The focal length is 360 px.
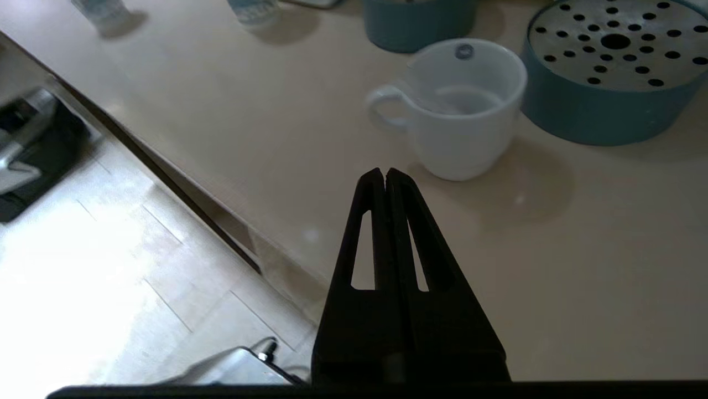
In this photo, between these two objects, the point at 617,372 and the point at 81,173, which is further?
the point at 81,173

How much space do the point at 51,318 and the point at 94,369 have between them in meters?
0.34

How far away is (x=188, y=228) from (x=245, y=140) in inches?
47.82

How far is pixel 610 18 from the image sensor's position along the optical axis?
0.27 metres

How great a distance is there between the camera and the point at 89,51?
0.56 meters

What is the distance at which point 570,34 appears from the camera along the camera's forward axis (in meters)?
0.27

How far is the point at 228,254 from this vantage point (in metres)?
1.32

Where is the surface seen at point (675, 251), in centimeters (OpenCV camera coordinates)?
(19.0, 3.1, 21.1)

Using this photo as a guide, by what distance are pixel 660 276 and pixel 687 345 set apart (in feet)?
0.12

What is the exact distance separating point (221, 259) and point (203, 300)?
15.4cm

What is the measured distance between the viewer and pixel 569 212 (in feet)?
0.79

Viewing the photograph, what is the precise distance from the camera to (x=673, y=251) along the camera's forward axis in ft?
0.69

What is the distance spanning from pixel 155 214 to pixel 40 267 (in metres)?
0.54

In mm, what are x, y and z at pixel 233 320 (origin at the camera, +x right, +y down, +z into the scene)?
(-408, 402, 1187)

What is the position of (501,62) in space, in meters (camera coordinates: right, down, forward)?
(0.095, -0.089, 0.233)

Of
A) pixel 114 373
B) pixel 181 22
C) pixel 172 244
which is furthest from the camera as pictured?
pixel 172 244

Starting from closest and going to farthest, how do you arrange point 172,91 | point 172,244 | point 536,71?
point 536,71, point 172,91, point 172,244

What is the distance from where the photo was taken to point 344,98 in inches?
14.08

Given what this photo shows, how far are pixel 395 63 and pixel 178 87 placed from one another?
26.6cm

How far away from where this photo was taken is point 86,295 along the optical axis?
1367 mm

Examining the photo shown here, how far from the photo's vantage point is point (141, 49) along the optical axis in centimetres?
52.1

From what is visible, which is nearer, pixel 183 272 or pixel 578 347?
pixel 578 347

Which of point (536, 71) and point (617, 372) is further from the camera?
point (536, 71)
